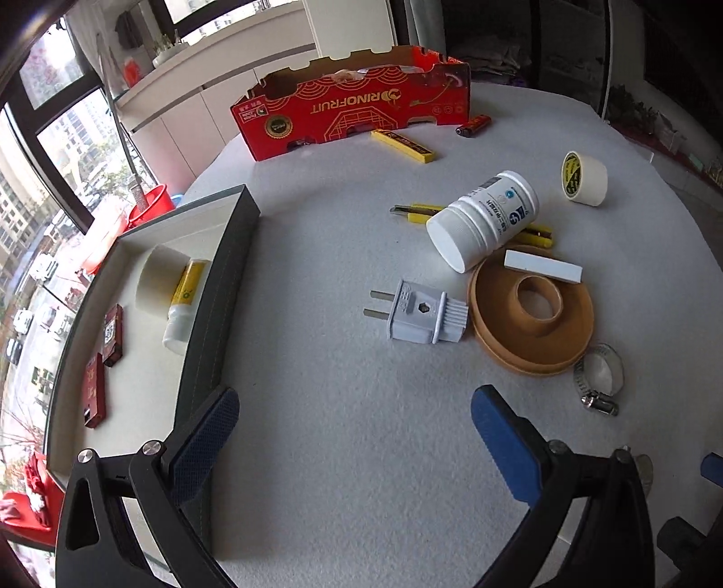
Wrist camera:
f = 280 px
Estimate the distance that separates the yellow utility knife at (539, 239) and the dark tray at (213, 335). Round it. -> Around 23 cm, point to point.
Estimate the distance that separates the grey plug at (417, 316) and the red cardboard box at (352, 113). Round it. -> Around 27 cm, point to point.
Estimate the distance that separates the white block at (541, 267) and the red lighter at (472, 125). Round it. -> Around 24 cm, point to point.
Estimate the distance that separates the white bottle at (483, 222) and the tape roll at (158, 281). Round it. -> Around 21 cm, point to point.
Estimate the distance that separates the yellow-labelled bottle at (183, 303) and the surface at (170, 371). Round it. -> Around 6 cm, point to point.
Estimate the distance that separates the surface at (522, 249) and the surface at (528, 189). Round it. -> Around 4 cm, point to point.
